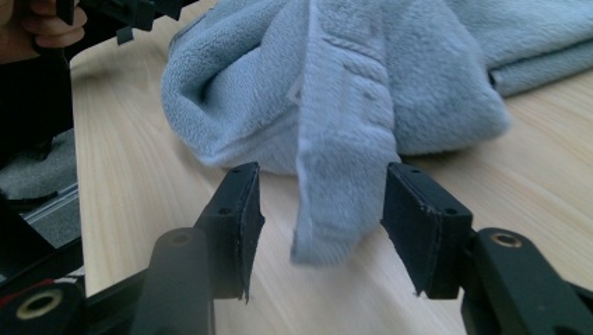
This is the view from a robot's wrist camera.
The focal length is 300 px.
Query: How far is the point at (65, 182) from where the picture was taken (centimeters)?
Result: 124.2 centimeters
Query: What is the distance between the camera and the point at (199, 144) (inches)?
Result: 7.5 inches
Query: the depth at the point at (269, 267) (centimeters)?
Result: 15.6 centimeters
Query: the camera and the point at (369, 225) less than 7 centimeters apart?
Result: No
